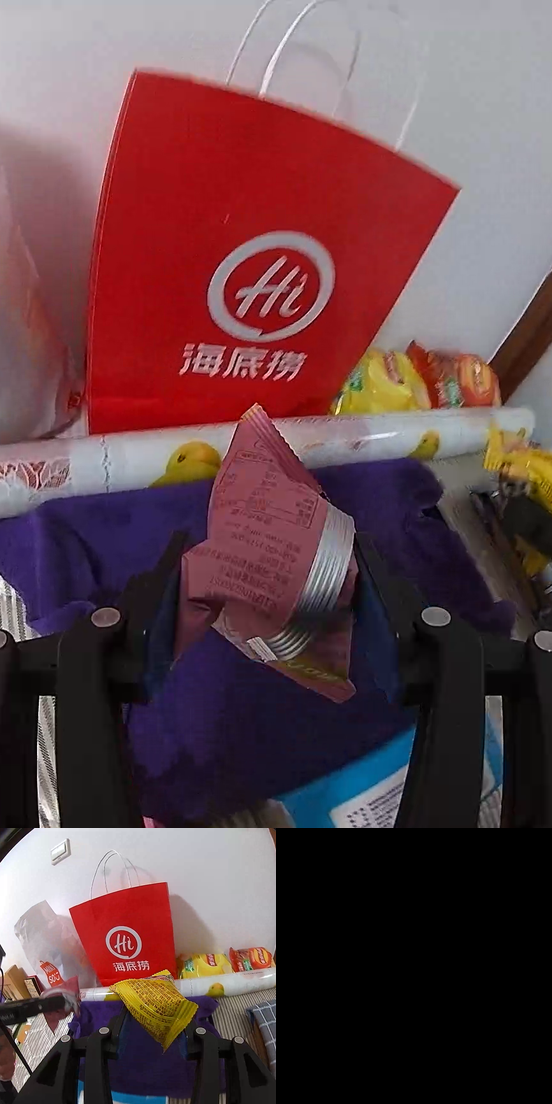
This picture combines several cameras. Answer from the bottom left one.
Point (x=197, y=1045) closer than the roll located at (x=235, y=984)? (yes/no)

yes

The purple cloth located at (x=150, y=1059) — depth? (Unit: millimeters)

approx. 203 millimeters

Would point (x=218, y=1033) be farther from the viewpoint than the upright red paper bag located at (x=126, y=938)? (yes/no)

no

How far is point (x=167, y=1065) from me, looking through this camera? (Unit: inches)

approx. 7.3 inches

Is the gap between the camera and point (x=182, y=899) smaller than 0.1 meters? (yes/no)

no

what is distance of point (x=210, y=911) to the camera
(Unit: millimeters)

approx. 328 millimeters

